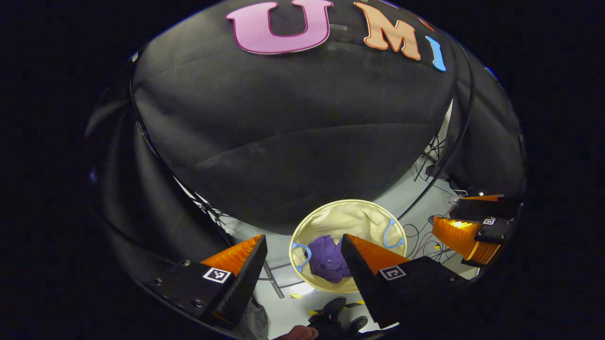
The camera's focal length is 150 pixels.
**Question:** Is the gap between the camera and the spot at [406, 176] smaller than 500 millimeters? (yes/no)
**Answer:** No.

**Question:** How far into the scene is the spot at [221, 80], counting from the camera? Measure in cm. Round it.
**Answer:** 27 centimeters.

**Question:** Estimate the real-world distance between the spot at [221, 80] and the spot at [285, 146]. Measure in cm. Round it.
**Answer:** 29 centimeters.

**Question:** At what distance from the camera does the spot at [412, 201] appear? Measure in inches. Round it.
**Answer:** 33 inches.

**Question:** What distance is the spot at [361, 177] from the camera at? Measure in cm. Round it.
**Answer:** 67 centimeters.

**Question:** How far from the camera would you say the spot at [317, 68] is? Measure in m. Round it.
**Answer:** 0.30 meters.

